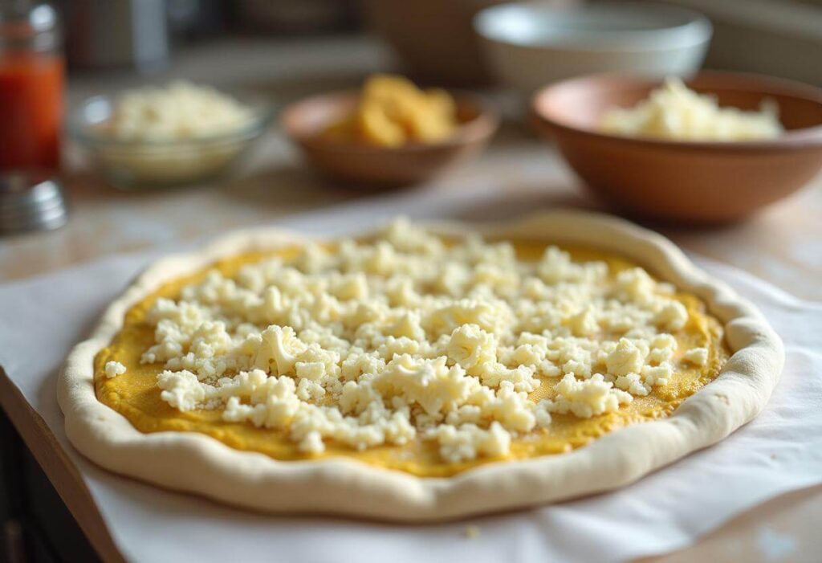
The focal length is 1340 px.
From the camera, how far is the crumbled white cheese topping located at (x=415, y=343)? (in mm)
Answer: 576 millimeters.
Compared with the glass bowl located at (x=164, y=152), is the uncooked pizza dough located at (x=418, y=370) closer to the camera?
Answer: Yes.
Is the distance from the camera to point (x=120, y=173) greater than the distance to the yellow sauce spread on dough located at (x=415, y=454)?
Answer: Yes.
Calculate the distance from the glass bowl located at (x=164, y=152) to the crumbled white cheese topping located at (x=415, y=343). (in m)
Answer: 0.289 meters.
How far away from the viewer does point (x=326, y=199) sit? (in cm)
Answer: 82.9 centimeters.
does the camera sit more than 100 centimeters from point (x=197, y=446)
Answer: No.
